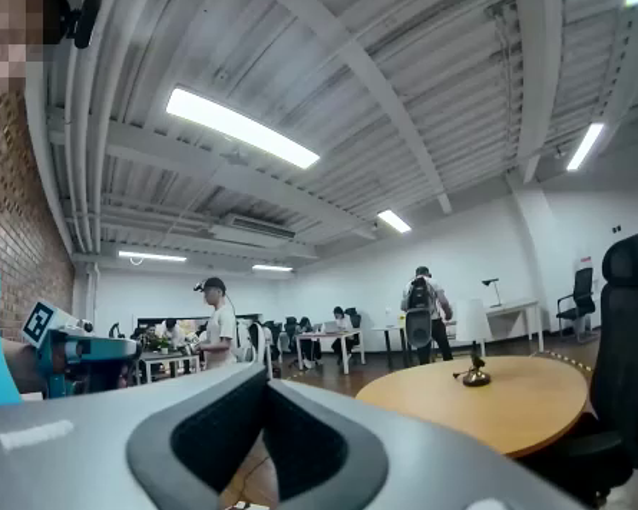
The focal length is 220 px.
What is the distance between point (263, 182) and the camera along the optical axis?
106.93 inches

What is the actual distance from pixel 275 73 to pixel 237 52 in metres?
0.39

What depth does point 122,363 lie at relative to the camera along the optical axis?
190 mm

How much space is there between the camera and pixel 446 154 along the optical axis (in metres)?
3.04

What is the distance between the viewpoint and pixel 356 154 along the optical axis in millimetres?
2733

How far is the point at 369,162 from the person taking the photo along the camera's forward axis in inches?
115.11

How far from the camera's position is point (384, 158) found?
289.1 cm

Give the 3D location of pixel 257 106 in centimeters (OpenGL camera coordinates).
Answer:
(-53.7, 144.3, -177.9)

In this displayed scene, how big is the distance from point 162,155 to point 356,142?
7.334ft

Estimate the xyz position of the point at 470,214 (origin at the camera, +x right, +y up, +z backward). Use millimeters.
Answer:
(2952, 756, -3886)

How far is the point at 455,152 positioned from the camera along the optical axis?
3025mm

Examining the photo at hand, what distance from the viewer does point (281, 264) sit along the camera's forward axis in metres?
5.18

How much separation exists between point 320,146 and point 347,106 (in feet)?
1.94

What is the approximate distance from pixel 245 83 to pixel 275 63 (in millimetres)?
319

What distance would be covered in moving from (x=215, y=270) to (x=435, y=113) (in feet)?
15.91

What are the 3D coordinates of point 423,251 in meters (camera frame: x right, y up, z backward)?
(2.054, 0.066, -4.192)

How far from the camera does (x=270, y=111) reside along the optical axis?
186.5cm
